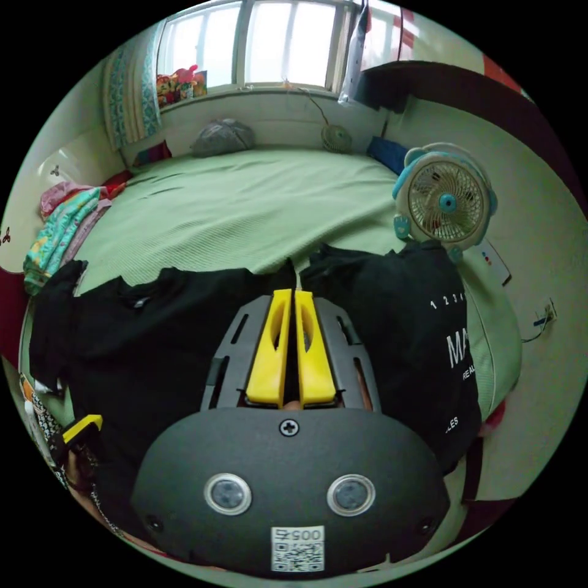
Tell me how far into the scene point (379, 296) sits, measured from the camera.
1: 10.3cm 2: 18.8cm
2
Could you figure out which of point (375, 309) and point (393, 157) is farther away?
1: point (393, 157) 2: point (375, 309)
1
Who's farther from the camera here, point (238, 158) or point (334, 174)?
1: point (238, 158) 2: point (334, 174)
1
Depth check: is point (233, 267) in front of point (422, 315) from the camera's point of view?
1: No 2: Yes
1
